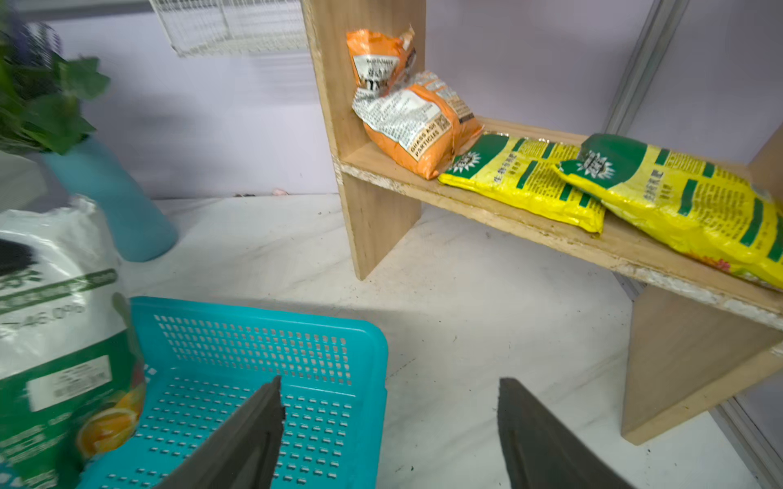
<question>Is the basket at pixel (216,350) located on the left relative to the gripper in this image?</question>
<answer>Yes.</answer>
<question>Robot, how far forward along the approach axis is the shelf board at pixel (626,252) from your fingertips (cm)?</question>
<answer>11.4 centimetres forward.</answer>
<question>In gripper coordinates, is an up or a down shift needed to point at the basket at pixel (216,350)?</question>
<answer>Go down.</answer>
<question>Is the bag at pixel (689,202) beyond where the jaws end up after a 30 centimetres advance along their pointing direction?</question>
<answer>No.</answer>
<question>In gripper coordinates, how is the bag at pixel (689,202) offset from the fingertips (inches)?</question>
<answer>The gripper should go 8.0 inches to the right, 1.0 inches up and 4.6 inches forward.</answer>
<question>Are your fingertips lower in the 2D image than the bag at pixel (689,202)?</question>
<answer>Yes.</answer>
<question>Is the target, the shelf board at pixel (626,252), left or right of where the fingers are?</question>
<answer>Should be right.</answer>
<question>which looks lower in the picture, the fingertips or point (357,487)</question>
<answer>In the picture, point (357,487) appears lower than the fingertips.</answer>
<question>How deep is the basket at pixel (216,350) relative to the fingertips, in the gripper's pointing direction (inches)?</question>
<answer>Roughly 7.7 inches ahead of the tips.</answer>
